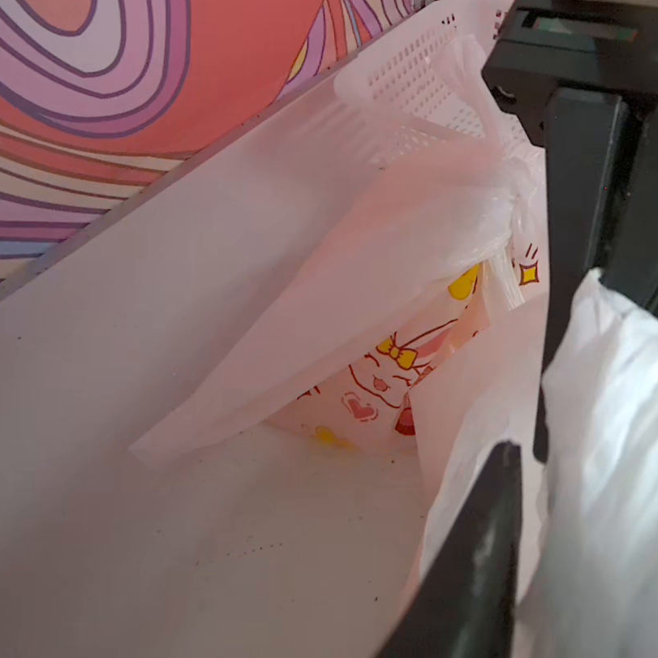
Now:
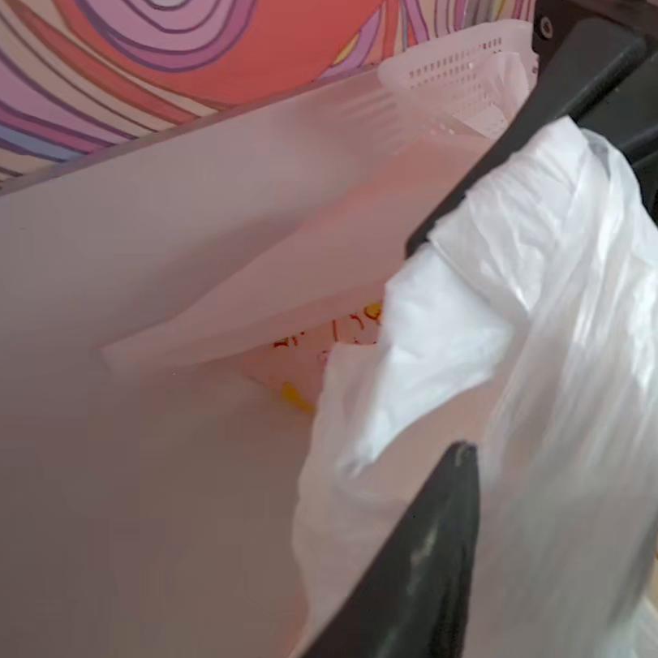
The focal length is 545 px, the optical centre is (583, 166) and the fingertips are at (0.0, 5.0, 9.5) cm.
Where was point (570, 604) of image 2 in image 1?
out of view
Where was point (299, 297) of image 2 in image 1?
[315, 351]
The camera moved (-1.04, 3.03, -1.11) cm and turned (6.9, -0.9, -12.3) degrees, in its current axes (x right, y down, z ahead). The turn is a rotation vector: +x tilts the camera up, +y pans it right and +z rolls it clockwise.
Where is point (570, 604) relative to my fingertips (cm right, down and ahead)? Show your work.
In image 1: out of view, so can't triangulate
Estimated depth ≈ 9.0 cm
Right of the camera ≈ -0.2 cm
Down from the camera ≈ 6.8 cm
From the fingertips = (right, down, depth) - fingertips = (-0.2, 6.8, 9.0) - (0.0, 5.0, 9.5) = (-0.2, 1.8, -0.5) cm
Between the fingers? maybe
